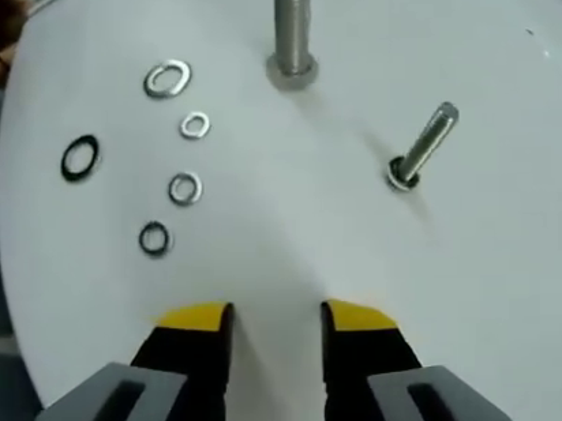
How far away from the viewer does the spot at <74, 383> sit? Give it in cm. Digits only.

11.2

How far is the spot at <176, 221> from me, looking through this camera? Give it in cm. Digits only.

14.4

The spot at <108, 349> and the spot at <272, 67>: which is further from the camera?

spot at <272, 67>

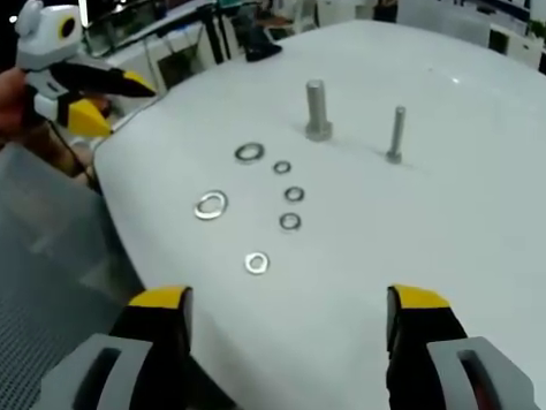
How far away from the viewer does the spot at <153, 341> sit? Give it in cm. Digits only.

6.7

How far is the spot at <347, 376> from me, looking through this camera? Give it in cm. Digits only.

12.1

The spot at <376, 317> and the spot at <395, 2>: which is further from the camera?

spot at <395, 2>

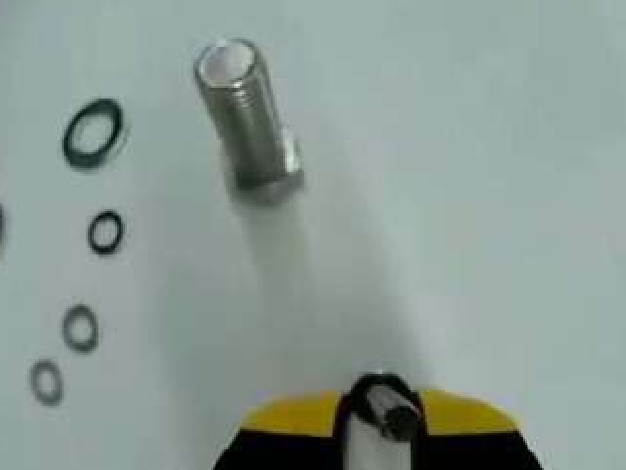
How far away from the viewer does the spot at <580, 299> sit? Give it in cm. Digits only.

14.1

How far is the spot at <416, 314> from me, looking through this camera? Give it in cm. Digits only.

14.4

